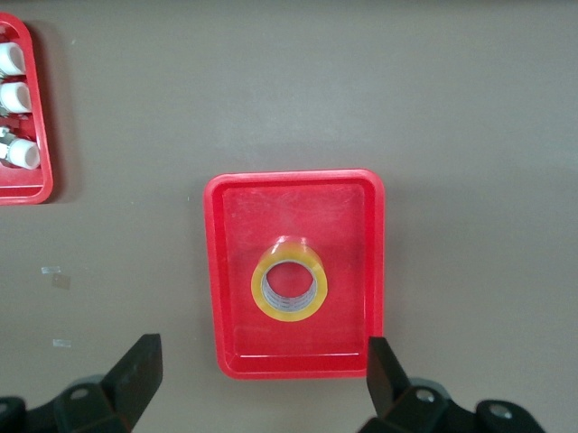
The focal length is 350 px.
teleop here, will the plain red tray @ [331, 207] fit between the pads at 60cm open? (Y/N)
Y
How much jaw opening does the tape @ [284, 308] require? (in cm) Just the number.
11.0
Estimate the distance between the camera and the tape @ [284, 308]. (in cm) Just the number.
52.9
